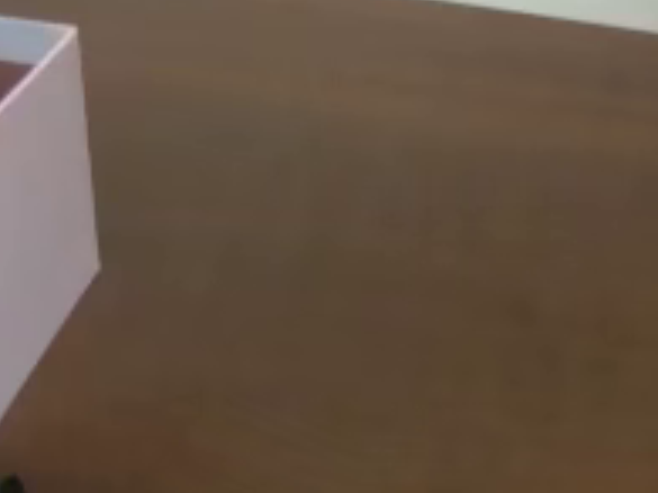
Input: in the picture how much farther away the surface at (585, 194) is than the surface at (25, 150)
Answer in inches. Format: JSON
Output: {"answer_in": 4.8}
Input: Give me the range from the camera to the surface at (534, 406). Answer in inches. Format: JSON
Output: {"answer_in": 13.9}
Input: From where this photo was taken, how far away is the surface at (332, 359) in inches? Format: JSON
Output: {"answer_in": 14.6}
